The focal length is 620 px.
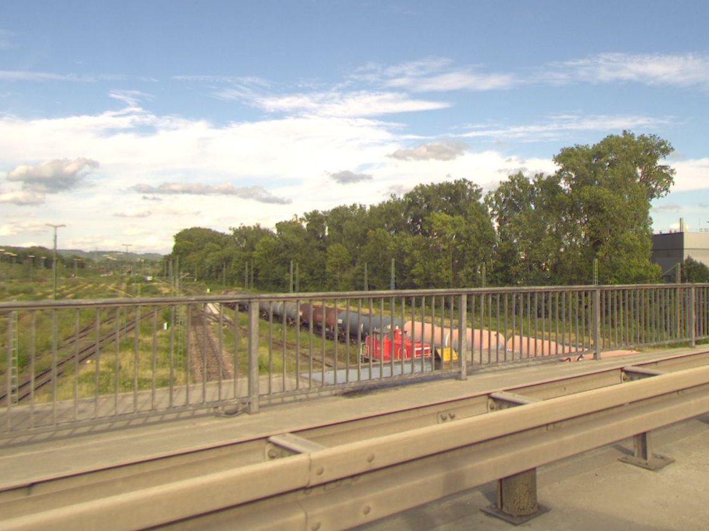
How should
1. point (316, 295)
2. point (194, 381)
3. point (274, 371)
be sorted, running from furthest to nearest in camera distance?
point (274, 371) → point (194, 381) → point (316, 295)

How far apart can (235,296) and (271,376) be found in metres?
55.1

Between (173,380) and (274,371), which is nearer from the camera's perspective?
(173,380)

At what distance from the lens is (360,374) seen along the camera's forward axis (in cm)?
5860

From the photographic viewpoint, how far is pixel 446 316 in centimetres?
665

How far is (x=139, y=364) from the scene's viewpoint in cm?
6193

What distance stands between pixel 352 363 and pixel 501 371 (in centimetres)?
1564

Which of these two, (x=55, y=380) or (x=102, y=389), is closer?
(x=102, y=389)

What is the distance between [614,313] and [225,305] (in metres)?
5.53

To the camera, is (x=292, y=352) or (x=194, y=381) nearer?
(x=194, y=381)

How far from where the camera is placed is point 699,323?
31.2ft

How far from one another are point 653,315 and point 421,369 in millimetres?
46226

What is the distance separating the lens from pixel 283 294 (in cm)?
550

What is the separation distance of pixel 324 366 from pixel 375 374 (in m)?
8.45

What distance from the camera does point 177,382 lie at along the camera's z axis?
5190 centimetres

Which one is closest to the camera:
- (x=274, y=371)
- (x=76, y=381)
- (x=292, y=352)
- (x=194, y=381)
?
(x=76, y=381)

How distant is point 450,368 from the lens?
206 feet

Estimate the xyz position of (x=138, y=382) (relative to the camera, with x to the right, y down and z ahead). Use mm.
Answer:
(-16901, 8859, 51023)

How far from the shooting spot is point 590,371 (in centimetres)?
4477

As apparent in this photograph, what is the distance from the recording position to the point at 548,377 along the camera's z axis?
5007 cm

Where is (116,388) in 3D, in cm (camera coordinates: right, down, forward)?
(-1802, 899, 4952)

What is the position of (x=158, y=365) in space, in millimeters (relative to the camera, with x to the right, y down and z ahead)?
(-18688, 9195, 62011)

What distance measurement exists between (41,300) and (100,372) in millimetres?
52752
